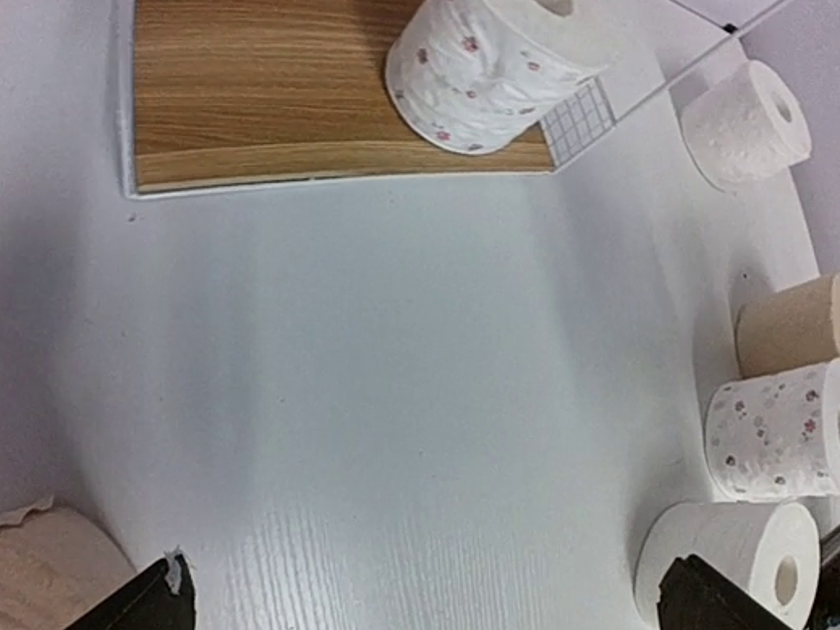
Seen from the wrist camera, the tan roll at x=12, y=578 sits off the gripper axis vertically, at four centimetres down.
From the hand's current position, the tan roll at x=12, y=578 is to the left.
